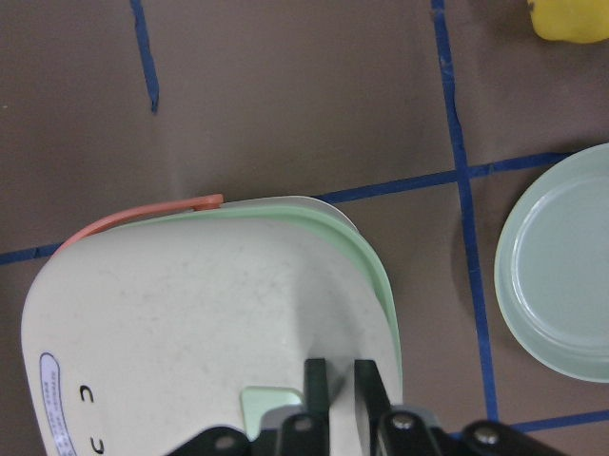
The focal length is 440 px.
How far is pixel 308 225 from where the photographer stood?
21.0 centimetres

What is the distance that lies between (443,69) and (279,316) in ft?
0.907

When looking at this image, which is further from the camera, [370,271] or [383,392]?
[370,271]

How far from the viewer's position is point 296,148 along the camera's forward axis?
376 mm

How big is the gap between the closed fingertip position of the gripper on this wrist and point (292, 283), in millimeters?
44

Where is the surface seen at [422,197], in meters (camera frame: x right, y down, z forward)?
(0.096, -0.024, 0.377)

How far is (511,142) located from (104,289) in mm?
326

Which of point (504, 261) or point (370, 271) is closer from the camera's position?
point (370, 271)

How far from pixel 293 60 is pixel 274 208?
197 millimetres

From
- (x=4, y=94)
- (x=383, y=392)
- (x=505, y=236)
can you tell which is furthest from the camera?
(x=4, y=94)

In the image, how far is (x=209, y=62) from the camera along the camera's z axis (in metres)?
0.370

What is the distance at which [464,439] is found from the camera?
0.349ft

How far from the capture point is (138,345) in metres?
0.202

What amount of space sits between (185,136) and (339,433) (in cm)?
28.7

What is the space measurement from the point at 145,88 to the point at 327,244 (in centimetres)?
27.1

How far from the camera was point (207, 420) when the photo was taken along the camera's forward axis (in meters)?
0.195

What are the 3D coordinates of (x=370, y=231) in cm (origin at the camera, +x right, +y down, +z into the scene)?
(5.3, 0.5, 38.3)

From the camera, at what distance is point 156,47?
37.0 centimetres

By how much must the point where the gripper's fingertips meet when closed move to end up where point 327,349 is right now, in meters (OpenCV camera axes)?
(-0.004, -0.011, 0.015)

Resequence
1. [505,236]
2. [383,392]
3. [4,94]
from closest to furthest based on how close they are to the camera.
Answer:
1. [383,392]
2. [505,236]
3. [4,94]

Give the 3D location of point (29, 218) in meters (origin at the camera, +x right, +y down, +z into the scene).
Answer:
(-0.253, -0.006, 0.394)

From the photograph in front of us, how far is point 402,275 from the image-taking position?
387mm

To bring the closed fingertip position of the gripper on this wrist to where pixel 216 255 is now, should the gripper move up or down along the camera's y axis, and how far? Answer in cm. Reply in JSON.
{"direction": "up", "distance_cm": 4.7}

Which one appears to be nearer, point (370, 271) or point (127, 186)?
point (370, 271)

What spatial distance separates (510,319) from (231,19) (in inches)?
13.41

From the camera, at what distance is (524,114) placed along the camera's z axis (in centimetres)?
36.4

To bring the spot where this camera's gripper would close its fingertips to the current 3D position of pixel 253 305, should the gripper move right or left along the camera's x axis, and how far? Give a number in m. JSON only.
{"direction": "left", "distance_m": 0.034}
